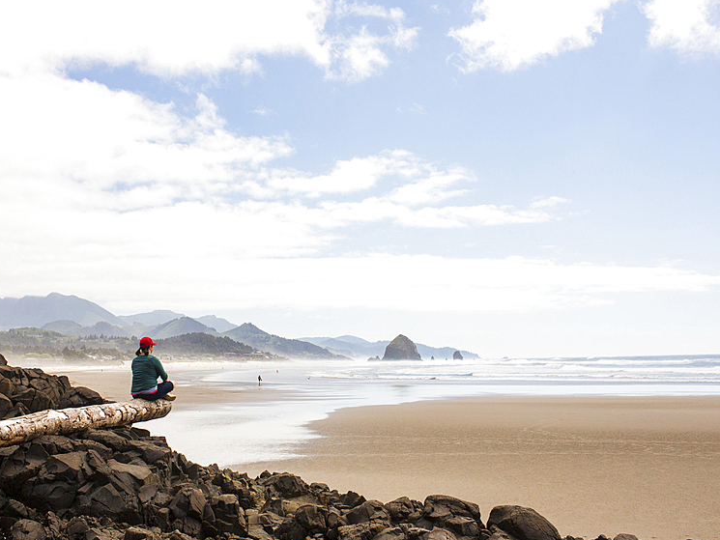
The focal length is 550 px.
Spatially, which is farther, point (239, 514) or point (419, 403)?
point (419, 403)

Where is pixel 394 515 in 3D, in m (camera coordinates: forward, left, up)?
(5.87, -0.36, -2.63)

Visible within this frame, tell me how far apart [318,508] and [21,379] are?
4.94 metres

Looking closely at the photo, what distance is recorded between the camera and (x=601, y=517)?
7855 mm

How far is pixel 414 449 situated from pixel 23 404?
8484 mm

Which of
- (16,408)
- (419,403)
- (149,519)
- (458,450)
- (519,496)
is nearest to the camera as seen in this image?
(149,519)

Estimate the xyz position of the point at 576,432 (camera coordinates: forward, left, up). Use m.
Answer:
(15.57, -5.99, -4.53)

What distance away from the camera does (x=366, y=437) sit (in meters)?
14.6

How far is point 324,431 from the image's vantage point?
15.5 metres

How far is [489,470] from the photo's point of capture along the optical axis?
1069 cm

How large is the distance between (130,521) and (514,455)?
890 cm

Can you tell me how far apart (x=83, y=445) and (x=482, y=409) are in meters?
17.3

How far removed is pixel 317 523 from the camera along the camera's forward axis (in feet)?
19.3

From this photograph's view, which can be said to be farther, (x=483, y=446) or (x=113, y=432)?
(x=483, y=446)

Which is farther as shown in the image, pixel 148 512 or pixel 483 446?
pixel 483 446

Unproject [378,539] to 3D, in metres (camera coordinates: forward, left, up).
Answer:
(5.26, -0.17, -2.59)

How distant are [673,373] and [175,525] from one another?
54.8m

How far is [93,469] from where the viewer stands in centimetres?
604

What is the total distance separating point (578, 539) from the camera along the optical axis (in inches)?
228

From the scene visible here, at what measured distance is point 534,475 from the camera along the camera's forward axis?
10310 millimetres

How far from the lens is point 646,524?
24.8ft

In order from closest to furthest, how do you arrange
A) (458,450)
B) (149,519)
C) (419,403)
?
(149,519)
(458,450)
(419,403)

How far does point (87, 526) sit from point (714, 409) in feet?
75.1
